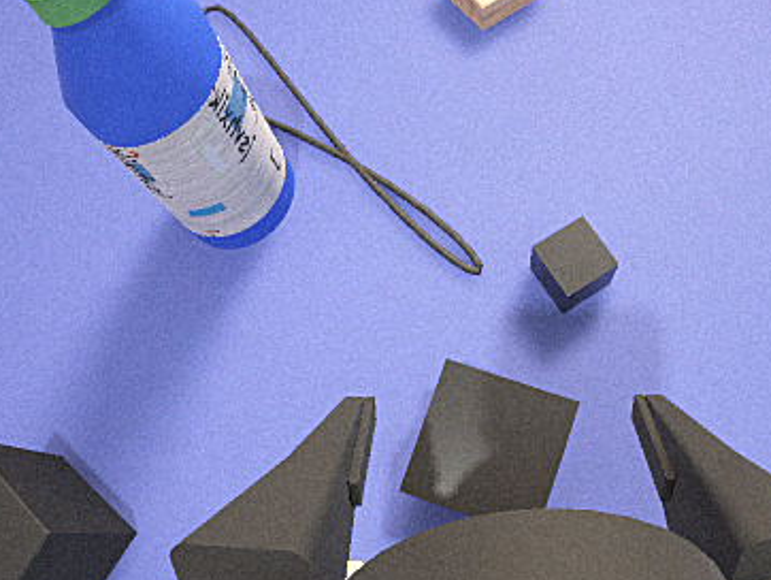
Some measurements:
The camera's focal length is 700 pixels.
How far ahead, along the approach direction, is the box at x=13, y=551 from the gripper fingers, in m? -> 0.008 m
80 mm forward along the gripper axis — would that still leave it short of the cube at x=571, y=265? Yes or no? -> Yes
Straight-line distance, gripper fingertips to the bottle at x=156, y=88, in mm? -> 137 mm
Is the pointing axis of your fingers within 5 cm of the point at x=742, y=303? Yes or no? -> No
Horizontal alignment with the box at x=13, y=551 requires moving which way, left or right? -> Left
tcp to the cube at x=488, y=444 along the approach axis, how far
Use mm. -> 44 mm
